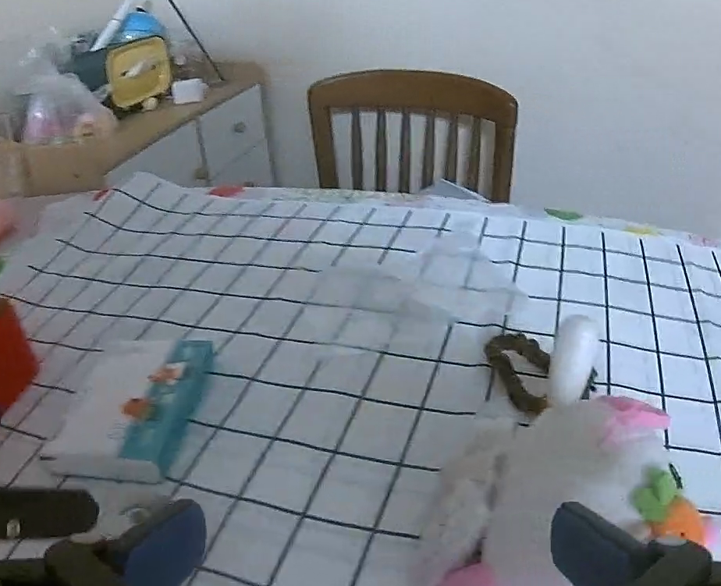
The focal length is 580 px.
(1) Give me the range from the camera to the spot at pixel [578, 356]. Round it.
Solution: I'd estimate 22 centimetres.
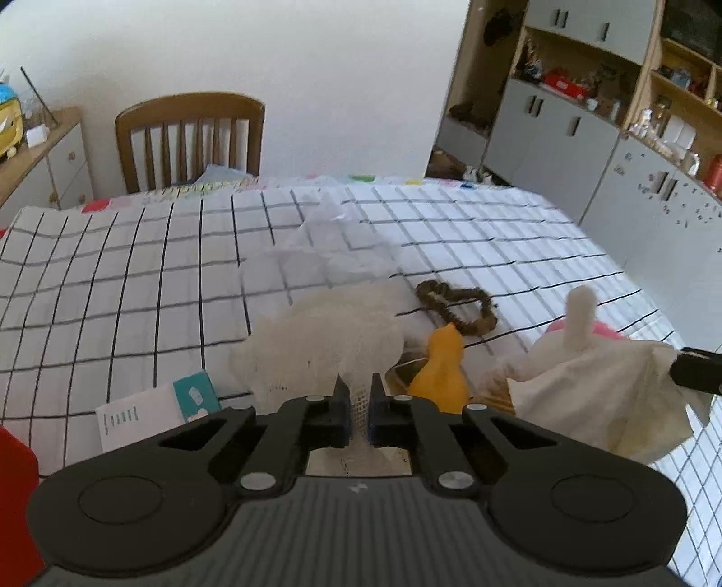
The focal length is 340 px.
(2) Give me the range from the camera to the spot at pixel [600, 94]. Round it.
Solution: I'd estimate 154 centimetres.
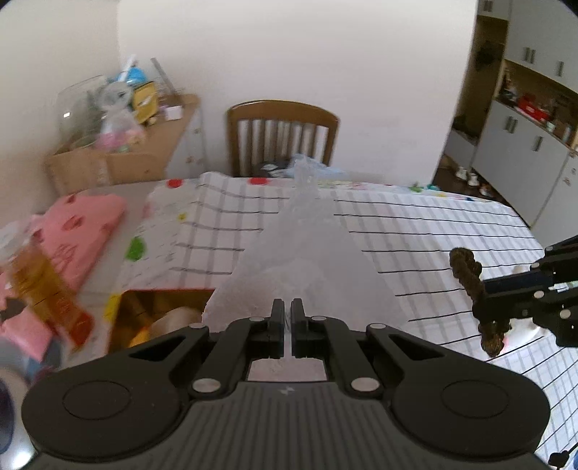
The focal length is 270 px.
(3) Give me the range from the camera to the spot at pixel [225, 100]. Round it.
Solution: I'd estimate 103 centimetres.
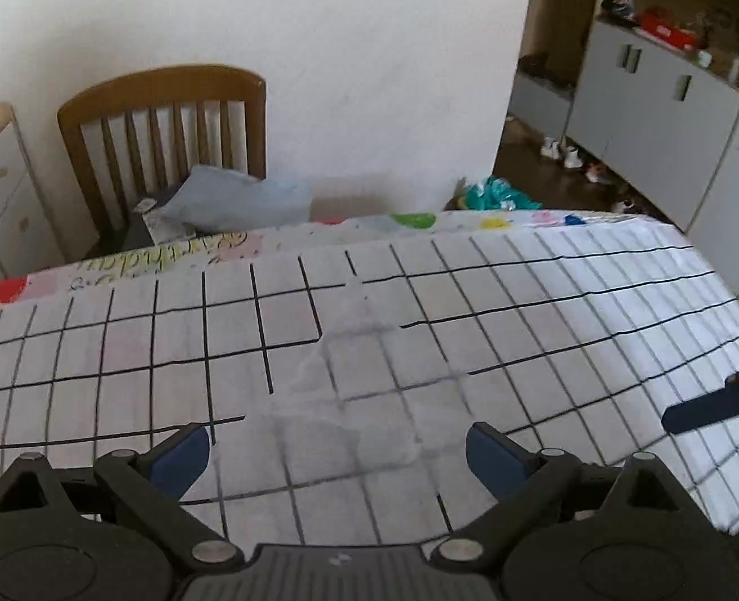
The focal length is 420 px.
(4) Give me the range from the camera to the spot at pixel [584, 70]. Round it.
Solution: I'd estimate 195 centimetres.
